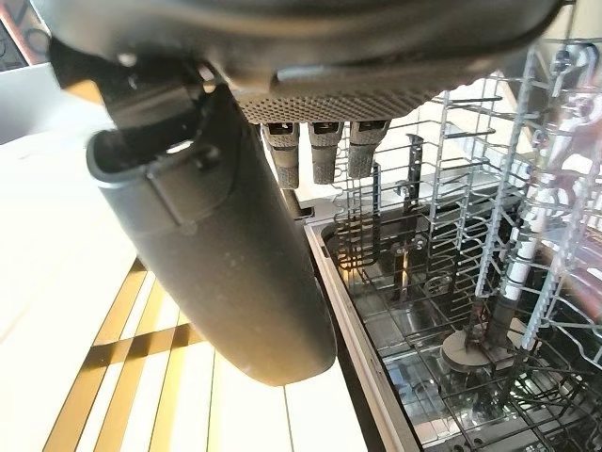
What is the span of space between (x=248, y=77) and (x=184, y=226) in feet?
0.103

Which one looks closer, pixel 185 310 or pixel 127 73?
pixel 127 73

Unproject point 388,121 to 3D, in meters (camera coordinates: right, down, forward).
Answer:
(0.037, -0.047, 0.118)

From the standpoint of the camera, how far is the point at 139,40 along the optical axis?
0.044 metres

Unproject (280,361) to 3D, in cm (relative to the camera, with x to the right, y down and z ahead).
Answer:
(-0.6, 3.8, 8.5)

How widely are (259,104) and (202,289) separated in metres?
0.051

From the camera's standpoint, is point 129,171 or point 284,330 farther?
point 284,330

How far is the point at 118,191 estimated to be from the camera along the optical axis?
0.172 ft

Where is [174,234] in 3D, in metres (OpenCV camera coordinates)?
(-0.026, 0.000, 0.058)

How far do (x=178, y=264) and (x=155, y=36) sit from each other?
0.136ft

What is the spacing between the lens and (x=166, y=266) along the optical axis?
0.205ft

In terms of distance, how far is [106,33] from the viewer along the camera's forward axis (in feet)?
0.142

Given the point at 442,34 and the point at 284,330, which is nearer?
the point at 442,34

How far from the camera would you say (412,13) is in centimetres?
4.5

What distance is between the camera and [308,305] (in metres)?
0.082

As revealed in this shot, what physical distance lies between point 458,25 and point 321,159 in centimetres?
11.7

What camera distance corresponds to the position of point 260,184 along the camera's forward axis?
0.064m

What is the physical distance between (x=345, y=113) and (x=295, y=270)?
0.148 feet

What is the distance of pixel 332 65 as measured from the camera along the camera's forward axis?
0.051 m

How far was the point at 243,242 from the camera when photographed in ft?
0.207
